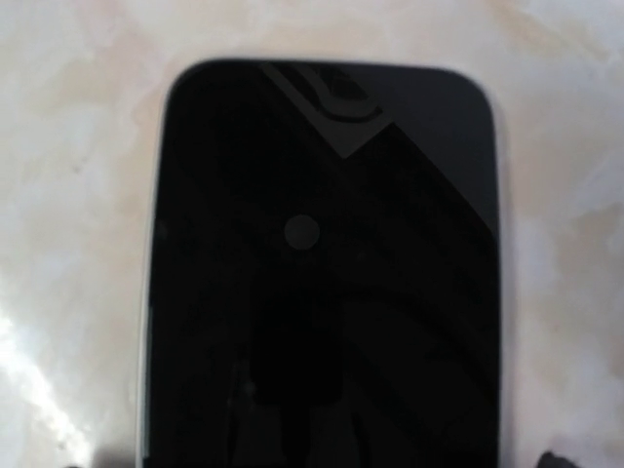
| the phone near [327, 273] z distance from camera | 9.5cm |
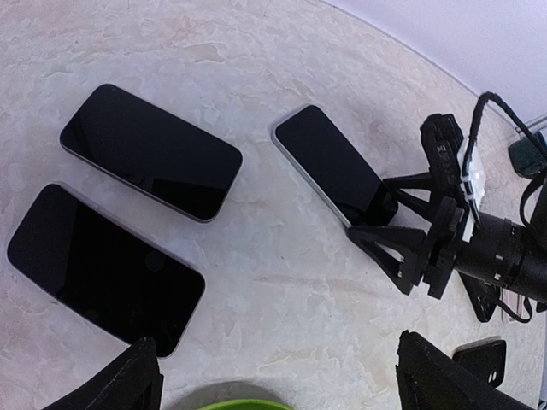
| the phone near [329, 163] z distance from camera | 29.1cm |
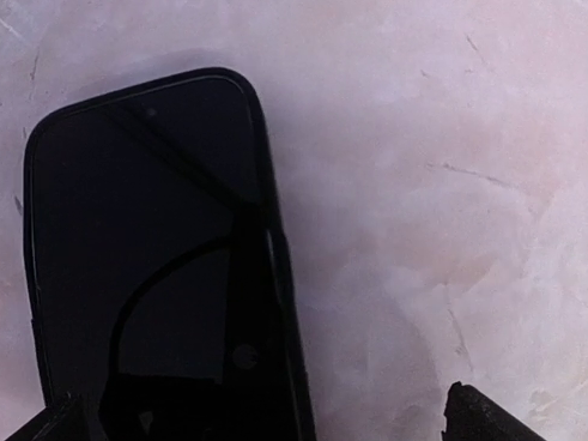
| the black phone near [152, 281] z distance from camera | 10.5cm |
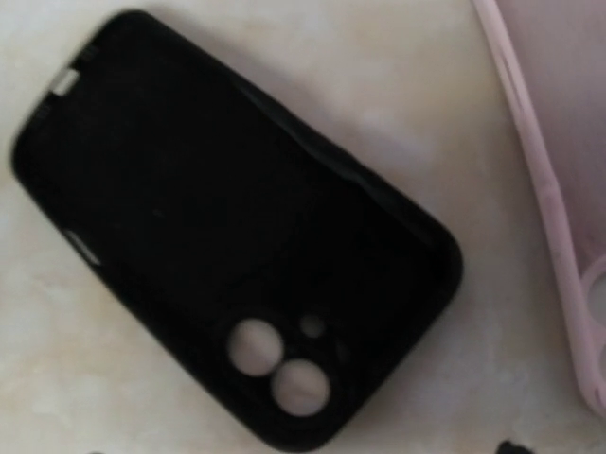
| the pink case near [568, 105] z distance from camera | 12.6cm |
